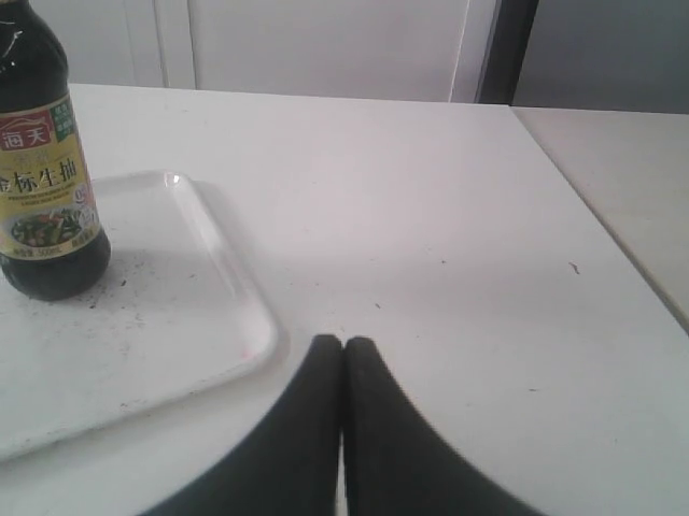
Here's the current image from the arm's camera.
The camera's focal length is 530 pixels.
[INFO] point (x=467, y=490) distance to camera: 6.4 cm
[INFO] the tray at (x=163, y=344) range from camera: 34.0 cm
[INFO] the bottle at (x=43, y=205) observed depth: 32.5 cm
